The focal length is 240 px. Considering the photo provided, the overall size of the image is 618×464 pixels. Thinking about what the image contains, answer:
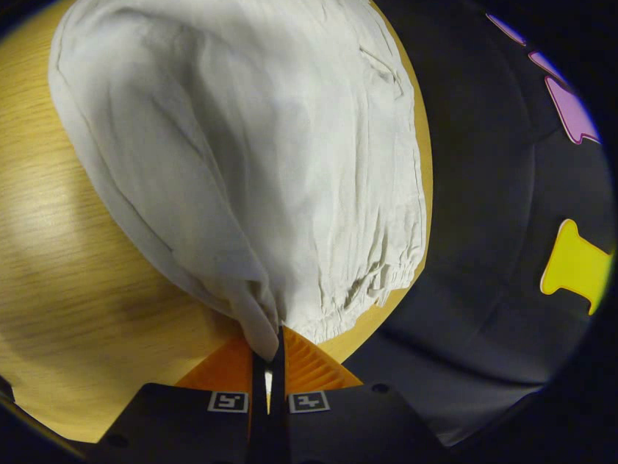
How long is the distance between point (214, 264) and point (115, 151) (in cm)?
6.9

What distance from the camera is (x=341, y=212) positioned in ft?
0.541

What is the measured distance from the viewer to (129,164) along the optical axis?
0.066 m

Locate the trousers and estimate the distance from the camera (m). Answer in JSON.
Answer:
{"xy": [248, 147], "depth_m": 0.103}

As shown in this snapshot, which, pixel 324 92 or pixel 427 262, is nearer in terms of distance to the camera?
pixel 324 92

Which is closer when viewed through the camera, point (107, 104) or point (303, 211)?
point (107, 104)

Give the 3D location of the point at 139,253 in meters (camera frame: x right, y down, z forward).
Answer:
(-0.070, 0.011, 0.079)

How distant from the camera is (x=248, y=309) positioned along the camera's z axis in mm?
111

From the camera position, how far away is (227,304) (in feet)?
0.356

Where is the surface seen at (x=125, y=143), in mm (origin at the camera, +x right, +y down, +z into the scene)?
(-66, -38, 62)

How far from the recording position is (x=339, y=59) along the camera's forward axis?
0.140 metres

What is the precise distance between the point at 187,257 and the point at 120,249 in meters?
0.029

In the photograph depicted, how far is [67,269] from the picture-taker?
0.176ft

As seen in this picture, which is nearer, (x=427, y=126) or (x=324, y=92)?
(x=324, y=92)

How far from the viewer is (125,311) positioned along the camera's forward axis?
7.5cm

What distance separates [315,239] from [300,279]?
0.030 m

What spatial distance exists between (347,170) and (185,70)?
12.7 centimetres

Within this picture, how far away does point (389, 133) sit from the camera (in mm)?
206
